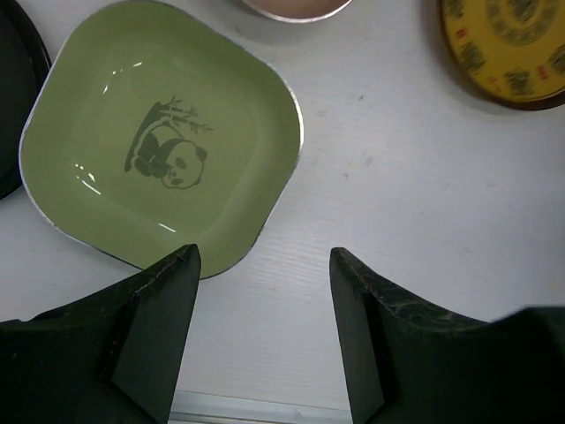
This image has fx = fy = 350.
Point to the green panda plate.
(163, 132)
